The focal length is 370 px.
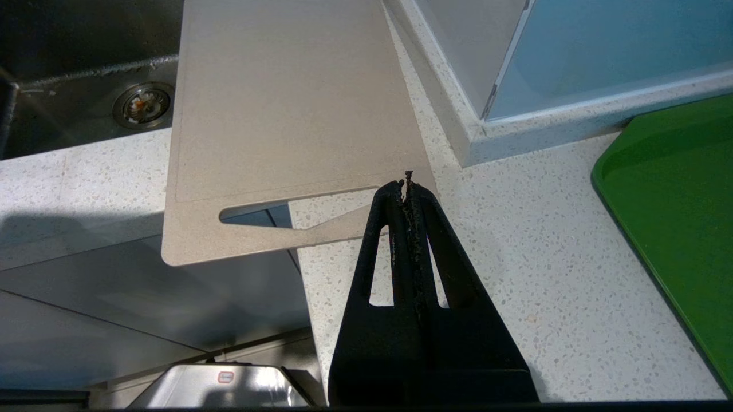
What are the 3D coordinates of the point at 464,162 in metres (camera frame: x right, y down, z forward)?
(0.094, -0.043, 0.349)

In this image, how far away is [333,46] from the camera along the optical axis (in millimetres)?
422

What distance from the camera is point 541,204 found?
0.34 metres

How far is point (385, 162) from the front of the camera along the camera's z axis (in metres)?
0.35

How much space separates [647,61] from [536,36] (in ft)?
0.45

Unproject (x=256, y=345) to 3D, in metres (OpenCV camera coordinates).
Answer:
(-0.340, 0.427, 1.153)

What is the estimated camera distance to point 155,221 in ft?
1.15

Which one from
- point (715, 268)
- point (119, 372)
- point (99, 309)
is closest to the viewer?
point (715, 268)

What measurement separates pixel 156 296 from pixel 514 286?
1.657ft

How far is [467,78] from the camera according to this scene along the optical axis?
31.9 cm

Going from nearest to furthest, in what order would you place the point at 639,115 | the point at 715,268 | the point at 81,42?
1. the point at 715,268
2. the point at 639,115
3. the point at 81,42

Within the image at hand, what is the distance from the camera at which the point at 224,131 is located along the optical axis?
37.7 cm

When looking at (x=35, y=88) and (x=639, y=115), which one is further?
(x=35, y=88)

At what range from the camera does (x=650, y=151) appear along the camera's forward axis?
35.7 centimetres

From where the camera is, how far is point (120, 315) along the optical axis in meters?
0.58

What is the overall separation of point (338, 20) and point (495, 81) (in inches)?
9.45

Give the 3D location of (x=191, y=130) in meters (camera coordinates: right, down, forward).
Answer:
(-0.179, -0.081, 0.380)

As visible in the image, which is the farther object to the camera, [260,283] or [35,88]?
[35,88]

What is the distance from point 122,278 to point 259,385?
1.616 feet

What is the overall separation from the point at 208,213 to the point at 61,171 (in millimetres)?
168

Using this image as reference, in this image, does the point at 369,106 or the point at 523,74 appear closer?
the point at 523,74

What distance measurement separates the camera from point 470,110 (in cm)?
32.7

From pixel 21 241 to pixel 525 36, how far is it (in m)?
0.46
